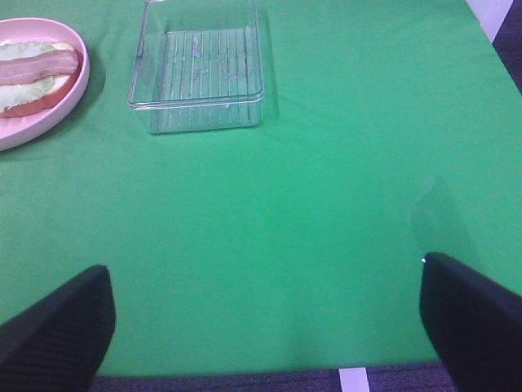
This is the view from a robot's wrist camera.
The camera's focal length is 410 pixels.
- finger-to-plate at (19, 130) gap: 37.9 centimeters.
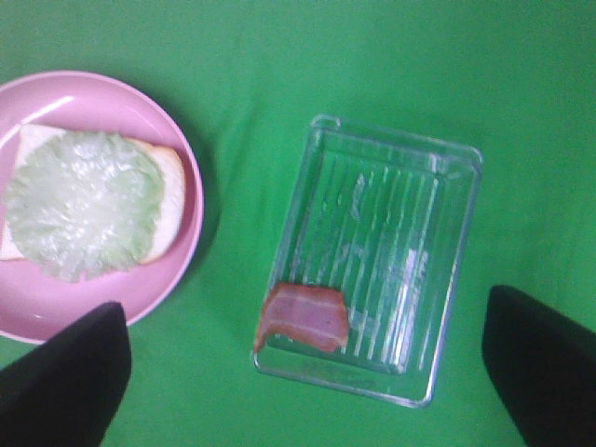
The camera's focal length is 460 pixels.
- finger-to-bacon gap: 26.1 centimeters.
